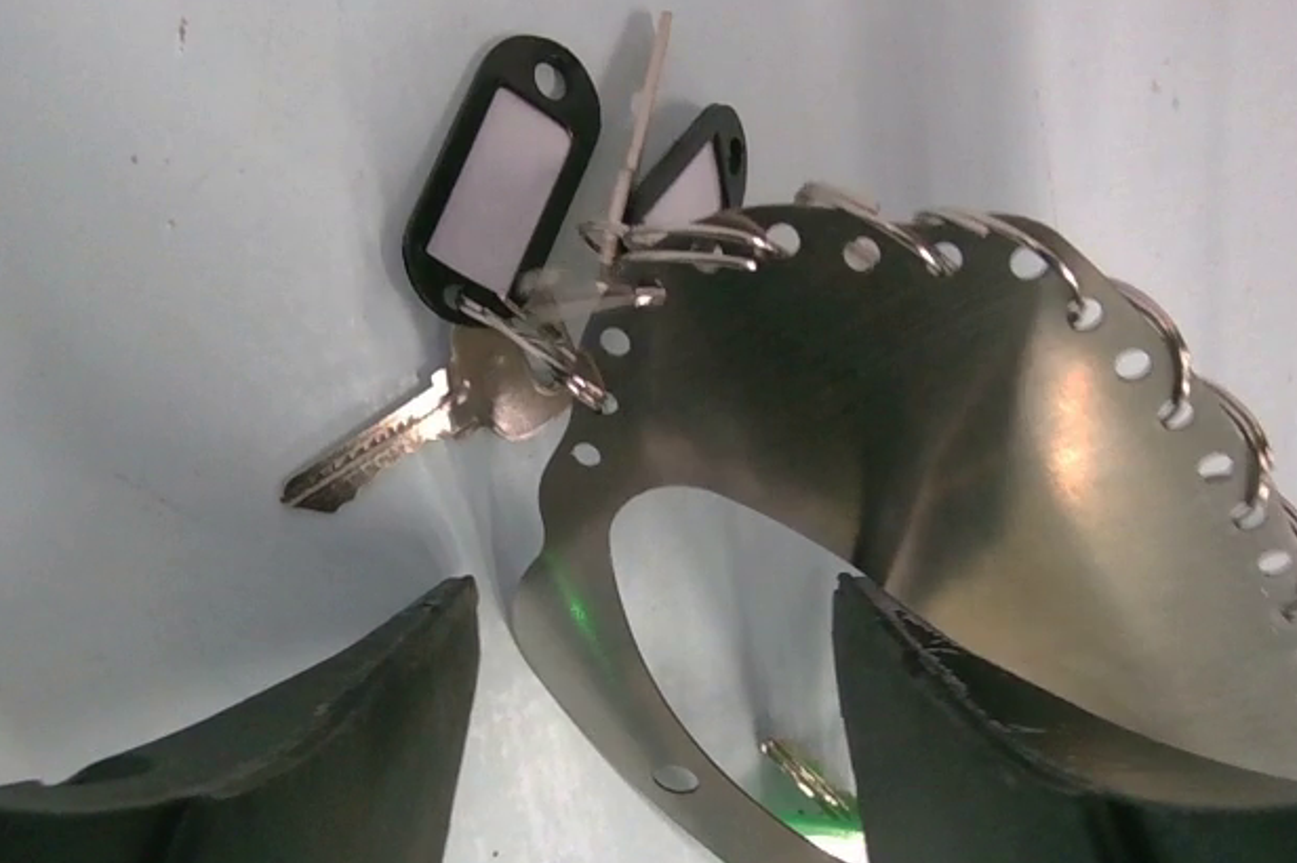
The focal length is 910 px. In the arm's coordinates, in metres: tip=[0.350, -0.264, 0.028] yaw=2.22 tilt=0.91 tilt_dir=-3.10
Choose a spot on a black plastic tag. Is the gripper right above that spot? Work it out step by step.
Black plastic tag: at (500, 167)
Spot straight below the gripper: (620, 586)
Offset right in the image ≈ -0.015 m
Offset up in the image ≈ 0.069 m
Image right, in the arm's axes = (cos(yaw), sin(yaw)) = (cos(2.22), sin(2.22)) = (-0.605, 0.797)
Image up, in the arm's axes = (-sin(yaw), cos(yaw)) = (-0.797, -0.605)
Move = offset right * image right + offset up * image up = -0.015 * (-0.605, 0.797) + 0.069 * (-0.797, -0.605) = (-0.046, -0.054) m
Target = tip + move = (0.350, -0.264) + (-0.046, -0.054) = (0.304, -0.318) m
Distance to move = sqrt((-0.046)^2 + (-0.054)^2) = 0.071 m
Lined up (within 0.02 m)? 0.071 >= 0.02, so no
